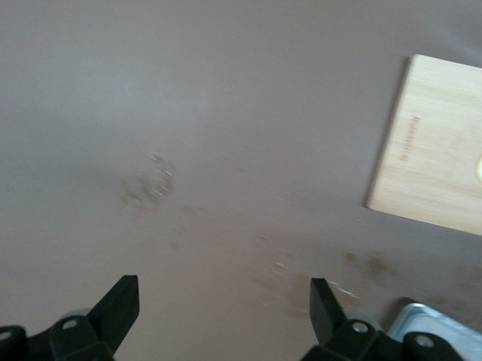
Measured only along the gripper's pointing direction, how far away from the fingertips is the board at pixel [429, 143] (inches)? That'd be 11.4 inches.
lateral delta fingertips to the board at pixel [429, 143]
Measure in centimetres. Maybe 29.5 centimetres right.
